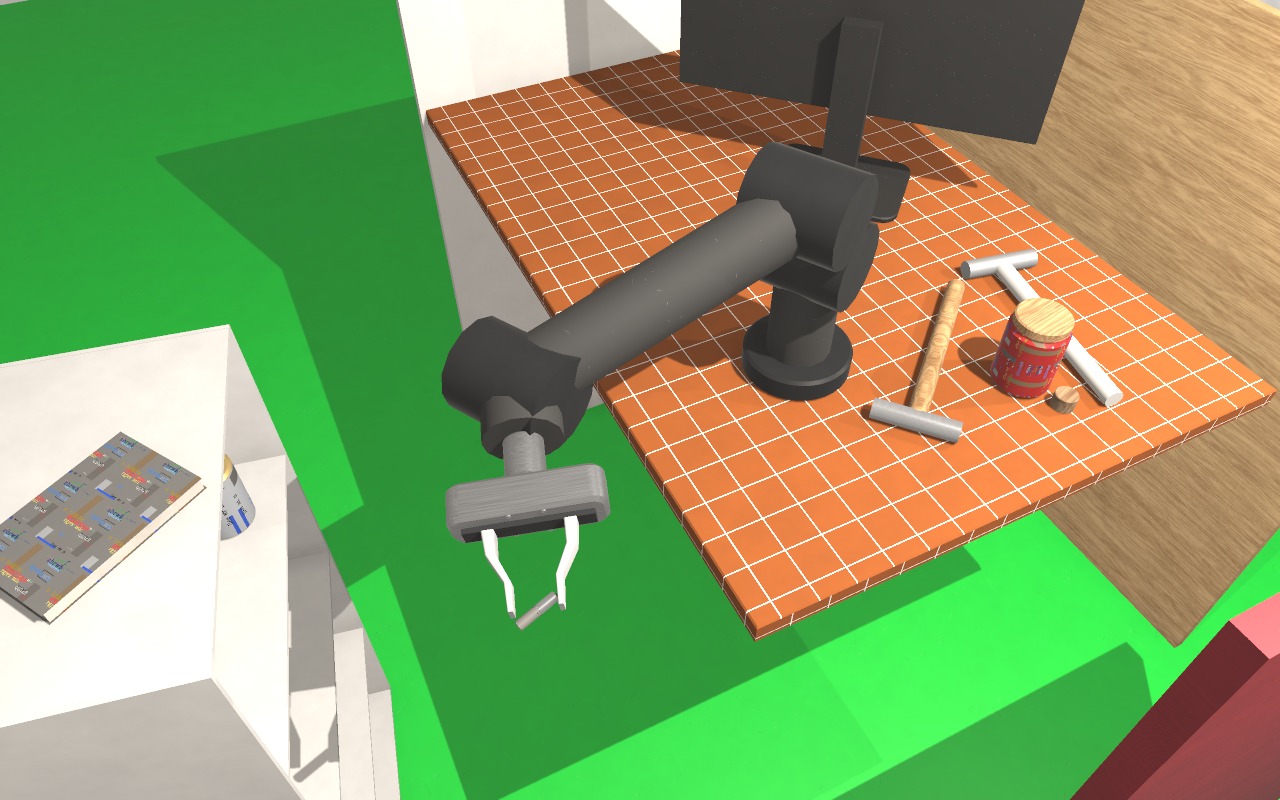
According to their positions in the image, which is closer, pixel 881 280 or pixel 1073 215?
pixel 881 280

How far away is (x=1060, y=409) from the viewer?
3.857 feet

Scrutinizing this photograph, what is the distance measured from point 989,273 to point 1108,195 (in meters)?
0.588

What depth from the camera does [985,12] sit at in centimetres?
126.6

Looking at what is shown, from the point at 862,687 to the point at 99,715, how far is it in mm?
1477

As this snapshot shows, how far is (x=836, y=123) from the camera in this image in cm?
142.8

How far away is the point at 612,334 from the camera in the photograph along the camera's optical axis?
0.958m

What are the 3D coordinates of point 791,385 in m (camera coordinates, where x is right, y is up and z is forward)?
(0.192, 0.018, 1.176)

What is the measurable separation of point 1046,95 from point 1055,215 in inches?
25.42

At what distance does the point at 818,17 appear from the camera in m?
1.352

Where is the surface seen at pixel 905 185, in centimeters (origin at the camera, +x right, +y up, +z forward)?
(43.4, 35.1, 151.4)

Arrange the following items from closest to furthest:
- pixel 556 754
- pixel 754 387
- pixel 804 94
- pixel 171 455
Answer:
pixel 171 455, pixel 754 387, pixel 804 94, pixel 556 754

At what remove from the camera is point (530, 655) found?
6.521 ft

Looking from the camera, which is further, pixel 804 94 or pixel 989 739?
pixel 989 739

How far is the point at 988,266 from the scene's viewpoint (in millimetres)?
1350

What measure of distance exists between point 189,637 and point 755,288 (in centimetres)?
85.5

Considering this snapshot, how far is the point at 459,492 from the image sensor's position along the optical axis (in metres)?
0.891
